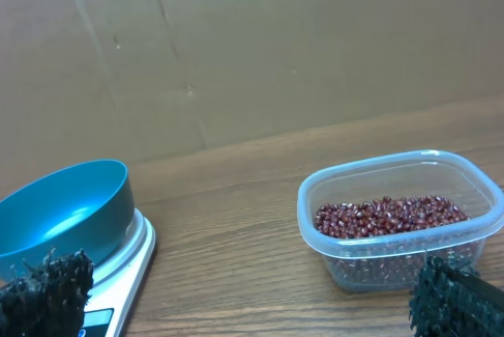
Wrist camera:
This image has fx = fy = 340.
viewer distance to the scale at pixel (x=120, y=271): 13.9 inches
the scale sideways distance from gripper: left: 5.7 inches
